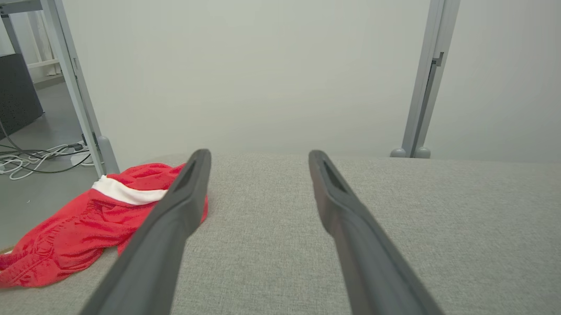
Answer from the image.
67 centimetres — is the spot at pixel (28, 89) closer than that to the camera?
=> No.
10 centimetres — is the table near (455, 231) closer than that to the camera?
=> No.
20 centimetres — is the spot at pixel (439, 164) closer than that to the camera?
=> No.
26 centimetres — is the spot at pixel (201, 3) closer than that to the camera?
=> No.
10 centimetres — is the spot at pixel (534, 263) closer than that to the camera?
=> No.
